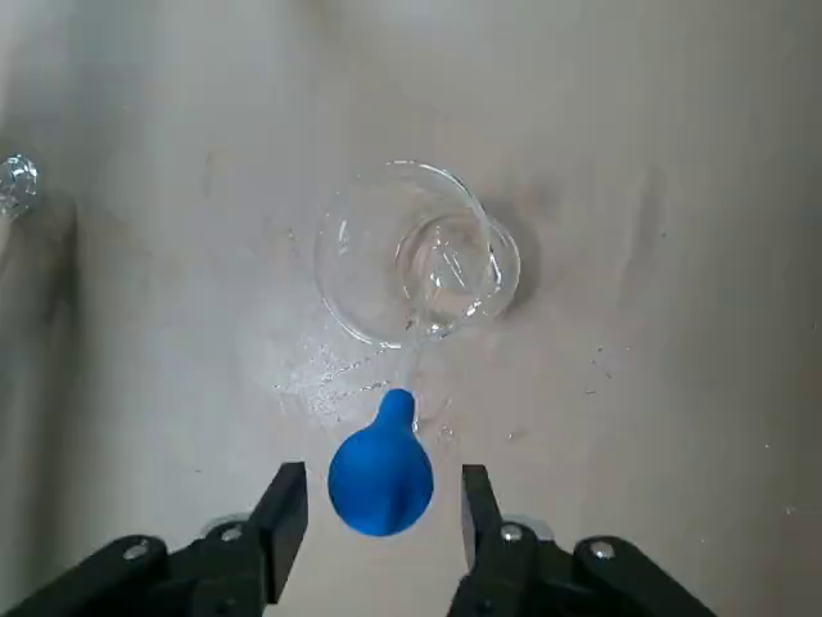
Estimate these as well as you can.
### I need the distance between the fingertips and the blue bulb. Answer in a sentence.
From the fingertips, the distance to the blue bulb comes to 0.01 m.

